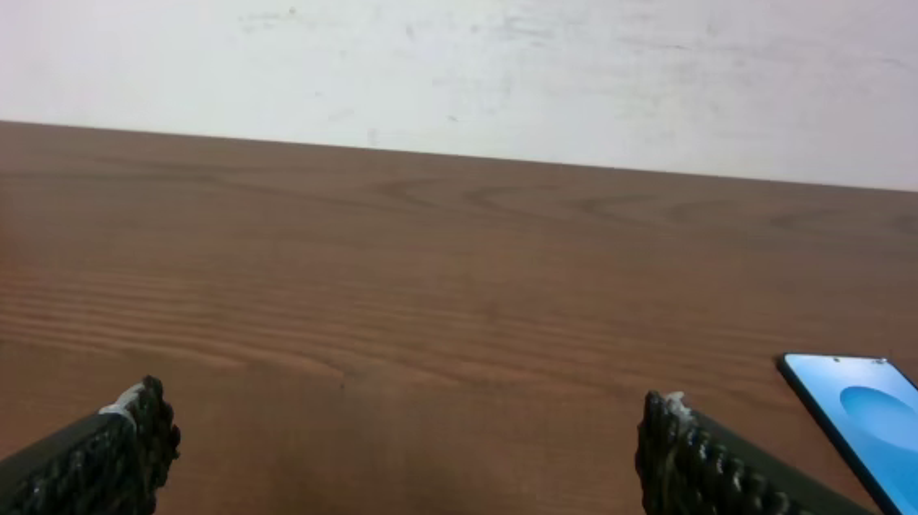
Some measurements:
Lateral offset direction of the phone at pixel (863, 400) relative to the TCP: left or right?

right

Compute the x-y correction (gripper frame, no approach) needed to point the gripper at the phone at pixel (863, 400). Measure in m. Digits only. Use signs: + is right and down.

0.276, 0.156

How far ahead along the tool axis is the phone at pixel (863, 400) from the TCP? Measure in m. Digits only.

0.172

